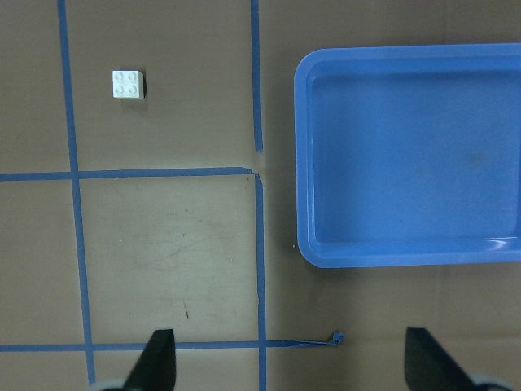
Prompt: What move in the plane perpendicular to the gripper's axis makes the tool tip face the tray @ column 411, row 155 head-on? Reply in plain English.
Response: 17.7 cm right and 7.3 cm up in the end effector's frame.

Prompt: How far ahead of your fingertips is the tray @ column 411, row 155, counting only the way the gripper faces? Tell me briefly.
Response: Still 34.0 cm.

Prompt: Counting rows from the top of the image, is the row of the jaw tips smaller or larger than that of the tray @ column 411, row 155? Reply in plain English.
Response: The row number is larger for the jaw tips.

